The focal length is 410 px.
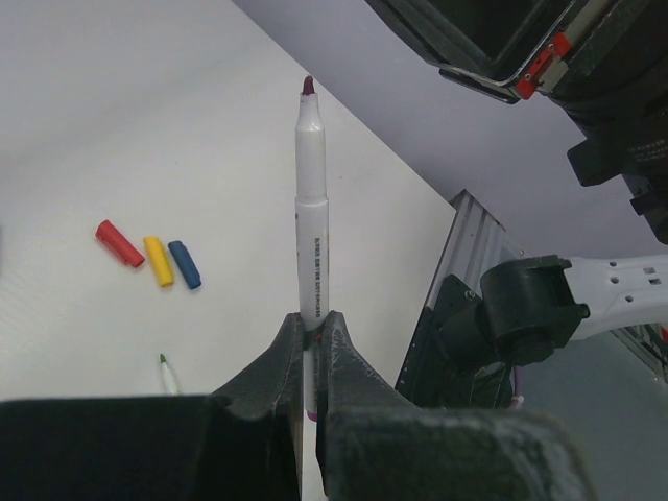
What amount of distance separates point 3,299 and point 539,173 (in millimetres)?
630

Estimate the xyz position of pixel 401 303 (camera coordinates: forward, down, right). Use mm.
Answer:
(460, 56, 70)

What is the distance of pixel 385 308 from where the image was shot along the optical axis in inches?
17.36

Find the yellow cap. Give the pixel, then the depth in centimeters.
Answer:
[159,260], 31.6 centimeters

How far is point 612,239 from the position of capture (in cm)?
61.3

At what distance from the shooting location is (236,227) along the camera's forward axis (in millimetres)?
383

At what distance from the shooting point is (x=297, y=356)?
100 mm

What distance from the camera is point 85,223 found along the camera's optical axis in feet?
1.00

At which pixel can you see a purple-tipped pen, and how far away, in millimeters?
(310,209), 115 millimeters

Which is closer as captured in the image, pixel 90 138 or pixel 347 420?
pixel 347 420

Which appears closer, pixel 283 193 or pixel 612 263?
pixel 612 263

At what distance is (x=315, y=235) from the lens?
0.389ft

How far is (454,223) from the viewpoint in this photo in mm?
604

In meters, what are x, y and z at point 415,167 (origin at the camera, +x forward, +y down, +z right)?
(0.665, -0.142, 0.125)

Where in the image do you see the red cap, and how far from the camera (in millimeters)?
(120, 242), 305 millimeters

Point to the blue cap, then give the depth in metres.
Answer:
[185, 264], 0.327 metres

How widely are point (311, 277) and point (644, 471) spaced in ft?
2.32

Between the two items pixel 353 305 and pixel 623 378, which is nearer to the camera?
pixel 353 305

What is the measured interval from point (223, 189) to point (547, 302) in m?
0.31

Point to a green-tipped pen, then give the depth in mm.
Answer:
[167,370], 283 mm

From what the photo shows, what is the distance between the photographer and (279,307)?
0.37 m

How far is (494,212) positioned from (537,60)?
56.7 cm
